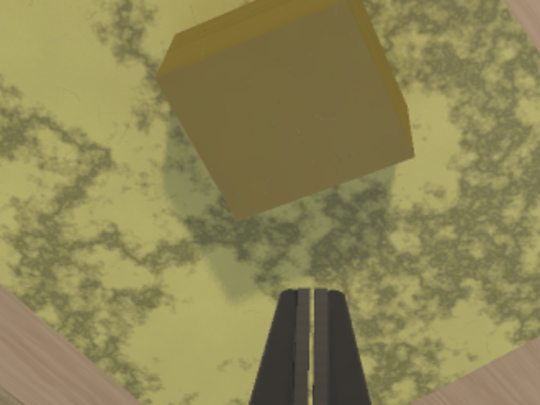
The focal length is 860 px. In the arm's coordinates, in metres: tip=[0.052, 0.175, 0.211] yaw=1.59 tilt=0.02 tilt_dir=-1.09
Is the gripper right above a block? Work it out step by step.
Block: at (288, 94)
Going straight down, the gripper lands at: (324, 47)
Error right in the picture ≈ -0.010 m
Error up in the picture ≈ -0.016 m
Picture right, in the arm's axes = (cos(yaw), sin(yaw)) = (cos(1.59), sin(1.59)) = (-0.019, 1.000)
Picture up, in the arm's axes = (-sin(yaw), cos(yaw)) = (-1.000, -0.019)
Move = error right × picture right + error up × picture up = -0.010 × (-0.019, 1.000) + (-0.016) × (-1.000, -0.019) = (0.016, -0.010) m
Goal = tip + move = (0.052, 0.175) + (0.016, -0.010) = (0.068, 0.165) m
Distance to move = √(0.016² + (-0.010)²) = 0.019 m
Lined up (within 0.02 m)? 0.019 < 0.02, so yes
